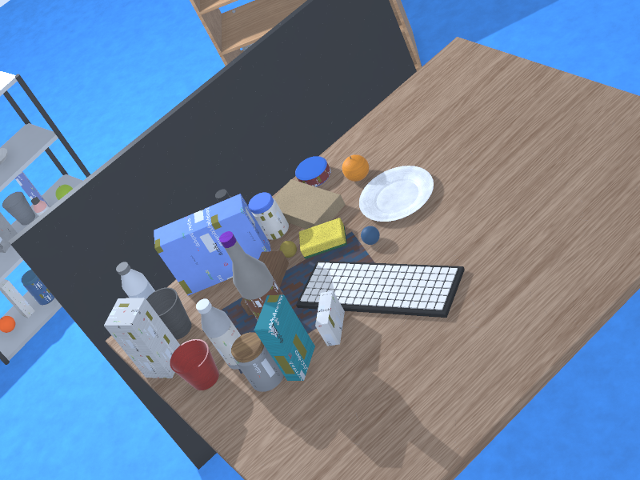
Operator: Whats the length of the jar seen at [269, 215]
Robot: 0.12 metres.
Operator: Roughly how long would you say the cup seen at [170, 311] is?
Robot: 0.12 metres.
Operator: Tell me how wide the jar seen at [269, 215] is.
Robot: 0.06 metres.
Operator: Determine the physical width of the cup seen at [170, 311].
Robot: 0.06 metres.
